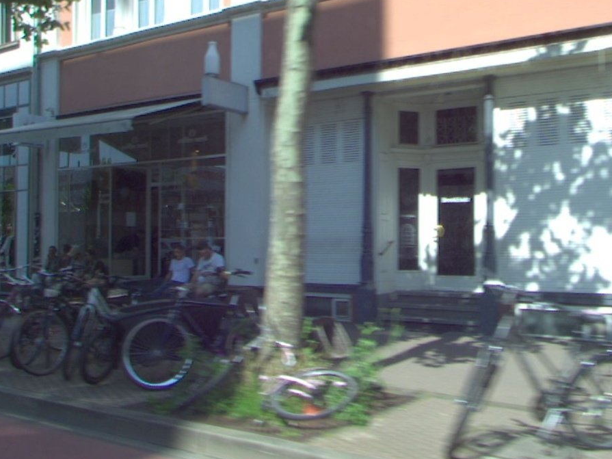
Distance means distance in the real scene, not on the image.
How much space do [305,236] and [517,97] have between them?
5526 mm

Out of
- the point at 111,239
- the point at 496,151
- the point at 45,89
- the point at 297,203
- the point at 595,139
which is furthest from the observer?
the point at 45,89

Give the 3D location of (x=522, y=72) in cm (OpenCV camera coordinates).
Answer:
(324, -225, 983)

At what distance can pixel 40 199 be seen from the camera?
53.2ft

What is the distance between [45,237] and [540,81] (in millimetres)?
11740

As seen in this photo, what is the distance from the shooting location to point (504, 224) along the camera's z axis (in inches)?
399

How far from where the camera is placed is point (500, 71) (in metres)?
9.96

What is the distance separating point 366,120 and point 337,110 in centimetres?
80

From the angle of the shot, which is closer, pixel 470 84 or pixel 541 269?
pixel 541 269

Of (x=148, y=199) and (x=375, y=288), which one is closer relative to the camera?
(x=375, y=288)

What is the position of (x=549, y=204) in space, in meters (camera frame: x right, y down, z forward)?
(3.62, -0.36, 9.76)

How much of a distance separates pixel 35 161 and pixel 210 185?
5.56 m

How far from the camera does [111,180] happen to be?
14.9 meters

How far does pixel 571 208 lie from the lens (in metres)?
9.55

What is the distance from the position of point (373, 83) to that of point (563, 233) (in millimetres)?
3773

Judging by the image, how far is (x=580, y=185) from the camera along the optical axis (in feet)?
31.1

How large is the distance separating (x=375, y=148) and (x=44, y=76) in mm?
9076

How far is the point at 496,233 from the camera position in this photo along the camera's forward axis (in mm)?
10082

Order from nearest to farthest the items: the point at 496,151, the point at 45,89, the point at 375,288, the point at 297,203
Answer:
the point at 297,203, the point at 496,151, the point at 375,288, the point at 45,89

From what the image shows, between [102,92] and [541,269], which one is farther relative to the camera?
[102,92]

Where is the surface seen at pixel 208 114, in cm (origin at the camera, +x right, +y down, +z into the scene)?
(-189, -216, 1328)

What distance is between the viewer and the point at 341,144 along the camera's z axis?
11890mm

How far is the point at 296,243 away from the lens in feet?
19.7
